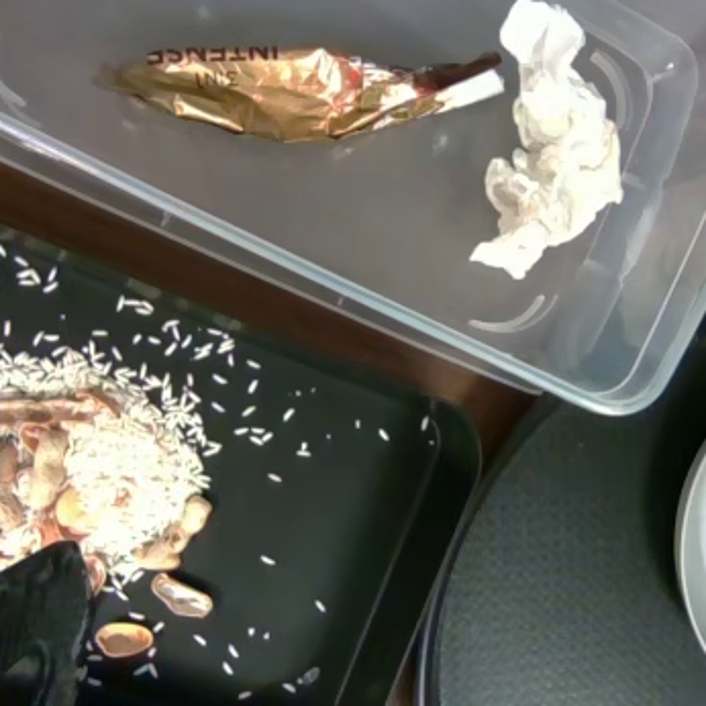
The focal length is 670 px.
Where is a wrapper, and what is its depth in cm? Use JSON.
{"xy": [290, 94], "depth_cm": 27.8}
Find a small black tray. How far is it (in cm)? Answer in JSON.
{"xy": [349, 525], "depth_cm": 31.1}
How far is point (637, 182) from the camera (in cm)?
32.9
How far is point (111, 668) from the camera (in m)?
0.294
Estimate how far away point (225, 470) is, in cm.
30.1
